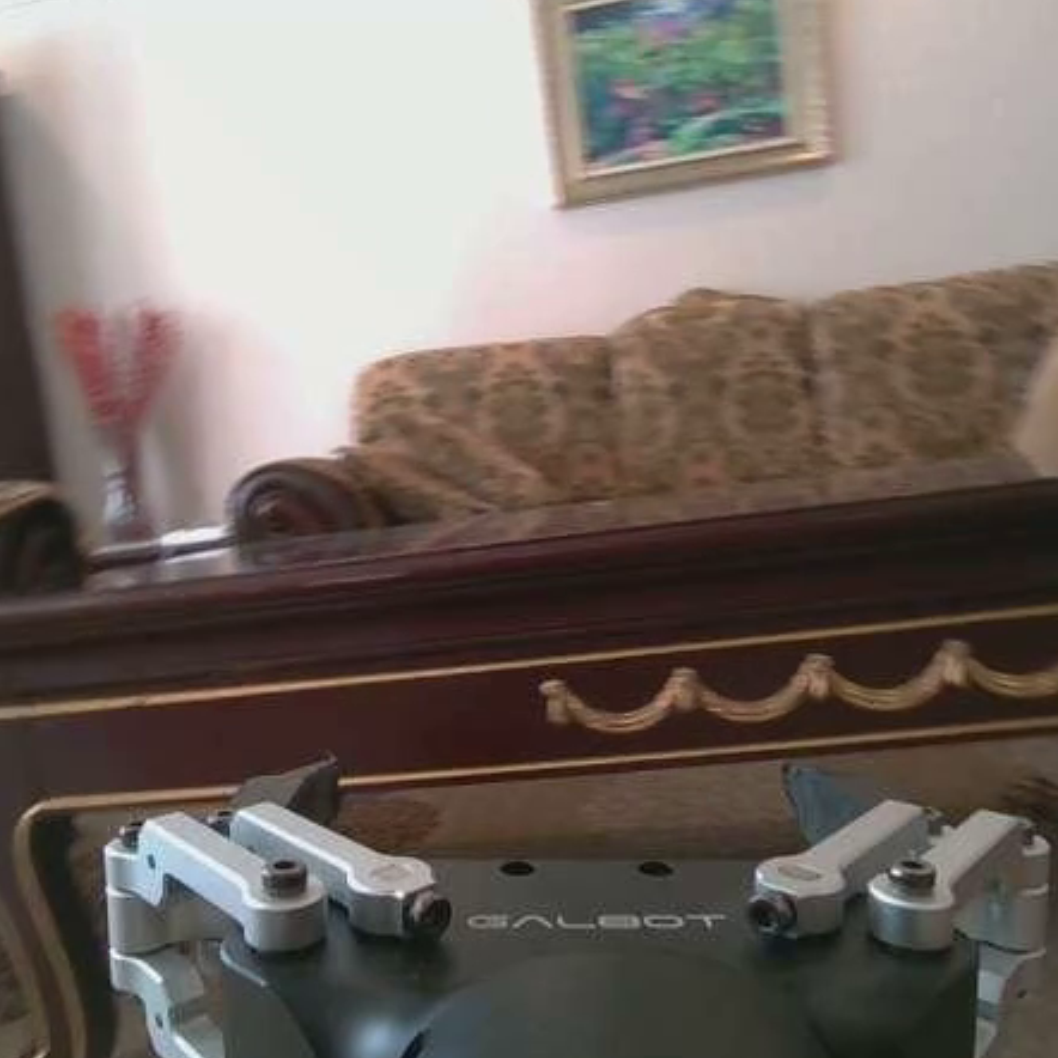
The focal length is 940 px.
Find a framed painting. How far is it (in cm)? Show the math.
Pixel: (680, 84)
Edges: (548, 94), (827, 85)
Span in pixels = √((827 - 548)² + (94 - 85)²) = 279 px
True span ≈ 79.6 cm
Depth = focal length · true span / span in pixels = 940 · 79.6 / 279 = 268.2 cm
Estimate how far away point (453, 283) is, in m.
2.852
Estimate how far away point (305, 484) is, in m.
2.054
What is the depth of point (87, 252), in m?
3.010
